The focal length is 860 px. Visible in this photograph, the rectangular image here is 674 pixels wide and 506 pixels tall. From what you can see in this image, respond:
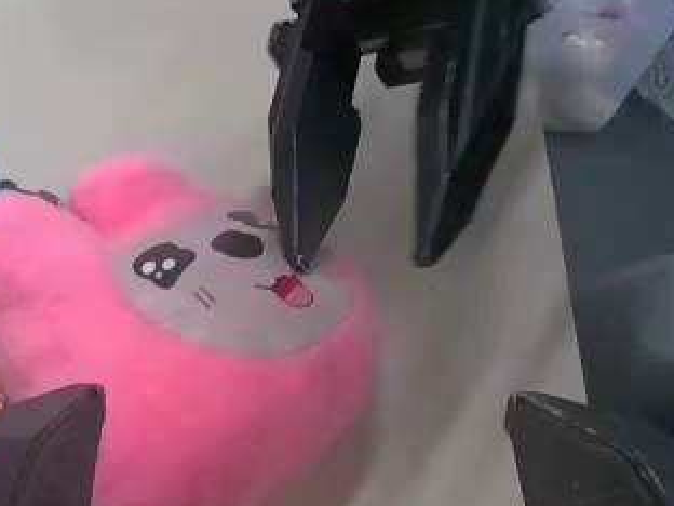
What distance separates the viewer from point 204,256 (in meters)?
0.201

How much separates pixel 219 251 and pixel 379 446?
0.222ft

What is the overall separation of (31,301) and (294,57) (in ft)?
0.326

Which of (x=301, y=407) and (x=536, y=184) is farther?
(x=536, y=184)

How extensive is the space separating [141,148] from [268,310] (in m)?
0.086

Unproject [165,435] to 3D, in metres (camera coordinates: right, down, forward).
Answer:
(-0.035, 0.038, 0.170)

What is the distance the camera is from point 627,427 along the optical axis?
0.084 metres

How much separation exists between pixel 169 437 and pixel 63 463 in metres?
0.093

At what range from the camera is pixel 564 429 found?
8.8cm

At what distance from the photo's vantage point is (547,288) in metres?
0.274

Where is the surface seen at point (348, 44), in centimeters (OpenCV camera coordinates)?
(0.3, -5.9, 25.3)

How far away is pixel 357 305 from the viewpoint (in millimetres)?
212

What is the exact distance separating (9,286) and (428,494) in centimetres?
11.6

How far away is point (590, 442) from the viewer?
0.271 feet

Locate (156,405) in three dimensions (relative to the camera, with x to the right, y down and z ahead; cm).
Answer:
(-3.7, 3.1, 17.1)

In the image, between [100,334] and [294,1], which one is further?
[294,1]

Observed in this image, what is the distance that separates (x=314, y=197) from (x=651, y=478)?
6.21 inches

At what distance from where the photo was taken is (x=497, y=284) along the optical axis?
0.269 m

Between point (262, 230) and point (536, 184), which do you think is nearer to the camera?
point (262, 230)

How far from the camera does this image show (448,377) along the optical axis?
242 mm

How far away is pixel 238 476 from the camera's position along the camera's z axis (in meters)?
0.182
